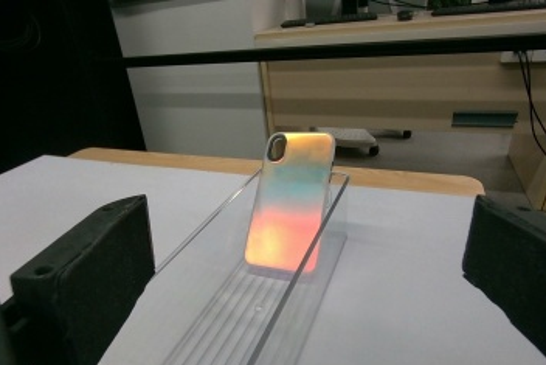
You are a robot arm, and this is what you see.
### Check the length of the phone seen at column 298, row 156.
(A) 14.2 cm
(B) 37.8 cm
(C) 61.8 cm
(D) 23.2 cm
(A)

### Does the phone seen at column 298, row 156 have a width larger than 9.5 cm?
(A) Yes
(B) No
(B)

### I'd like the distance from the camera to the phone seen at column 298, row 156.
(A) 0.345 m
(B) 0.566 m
(A)

